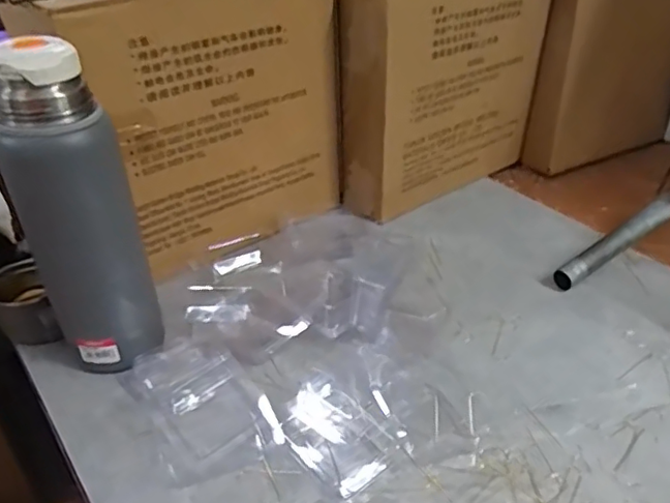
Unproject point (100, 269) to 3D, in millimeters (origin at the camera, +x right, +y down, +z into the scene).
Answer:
(-186, 16, 492)

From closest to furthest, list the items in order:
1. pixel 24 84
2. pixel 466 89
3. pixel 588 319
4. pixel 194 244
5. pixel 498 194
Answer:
pixel 24 84 < pixel 588 319 < pixel 194 244 < pixel 466 89 < pixel 498 194

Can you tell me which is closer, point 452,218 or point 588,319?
point 588,319

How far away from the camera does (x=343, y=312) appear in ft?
1.774

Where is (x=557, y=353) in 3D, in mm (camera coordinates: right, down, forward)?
(206, 94, 538)

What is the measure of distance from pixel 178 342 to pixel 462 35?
0.450 m

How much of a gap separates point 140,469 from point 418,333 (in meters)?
0.266

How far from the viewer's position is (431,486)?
0.424 m

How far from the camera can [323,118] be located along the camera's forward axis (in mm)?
700

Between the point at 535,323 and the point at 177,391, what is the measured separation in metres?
0.337

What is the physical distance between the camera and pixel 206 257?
0.667 metres

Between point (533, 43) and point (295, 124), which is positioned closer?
point (295, 124)

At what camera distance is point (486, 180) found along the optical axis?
0.837 metres

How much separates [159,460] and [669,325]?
19.04 inches

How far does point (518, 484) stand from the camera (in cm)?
42.1

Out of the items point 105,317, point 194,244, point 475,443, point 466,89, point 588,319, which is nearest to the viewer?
point 475,443

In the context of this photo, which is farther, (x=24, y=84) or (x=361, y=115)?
(x=361, y=115)

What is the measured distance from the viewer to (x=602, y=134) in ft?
2.779

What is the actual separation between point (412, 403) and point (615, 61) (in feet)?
1.807

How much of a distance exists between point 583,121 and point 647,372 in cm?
41.5

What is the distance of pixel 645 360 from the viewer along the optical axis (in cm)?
52.9

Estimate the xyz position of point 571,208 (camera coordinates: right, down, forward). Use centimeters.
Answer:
(32.1, -5.6, 80.4)

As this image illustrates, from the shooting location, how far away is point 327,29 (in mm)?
649
